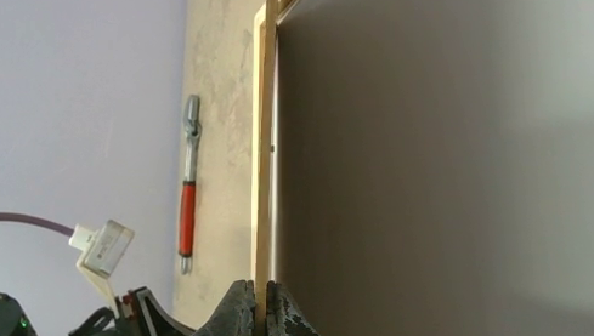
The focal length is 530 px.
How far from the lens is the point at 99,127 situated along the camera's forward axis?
0.840m

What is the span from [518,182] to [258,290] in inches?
5.04

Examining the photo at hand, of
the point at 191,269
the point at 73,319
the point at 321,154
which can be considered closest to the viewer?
the point at 321,154

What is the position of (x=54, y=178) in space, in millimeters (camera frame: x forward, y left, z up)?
(808, 383, -17)

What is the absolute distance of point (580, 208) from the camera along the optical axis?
0.181 meters

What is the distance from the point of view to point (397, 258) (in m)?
0.275

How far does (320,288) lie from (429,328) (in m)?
0.117

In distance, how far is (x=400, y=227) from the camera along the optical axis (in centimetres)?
27.6

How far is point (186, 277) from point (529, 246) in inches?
25.15

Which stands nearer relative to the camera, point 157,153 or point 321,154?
point 321,154

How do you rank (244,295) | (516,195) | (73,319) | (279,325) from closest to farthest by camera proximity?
(279,325) → (244,295) → (516,195) → (73,319)

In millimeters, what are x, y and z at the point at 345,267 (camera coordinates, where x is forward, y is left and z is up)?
(325, -29, -62)

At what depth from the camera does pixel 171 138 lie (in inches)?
34.87

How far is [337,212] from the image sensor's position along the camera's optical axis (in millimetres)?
340

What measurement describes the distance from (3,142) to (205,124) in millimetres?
333

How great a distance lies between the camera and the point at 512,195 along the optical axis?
0.209 metres

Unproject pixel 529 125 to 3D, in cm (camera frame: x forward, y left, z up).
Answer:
(20.4, -8.7, 1.6)

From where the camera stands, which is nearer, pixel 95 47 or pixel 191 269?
pixel 191 269

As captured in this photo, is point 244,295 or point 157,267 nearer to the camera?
point 244,295

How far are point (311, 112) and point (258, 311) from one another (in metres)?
0.285

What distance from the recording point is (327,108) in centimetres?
36.6

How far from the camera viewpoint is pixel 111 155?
33.24 inches

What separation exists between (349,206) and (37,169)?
64.4 centimetres
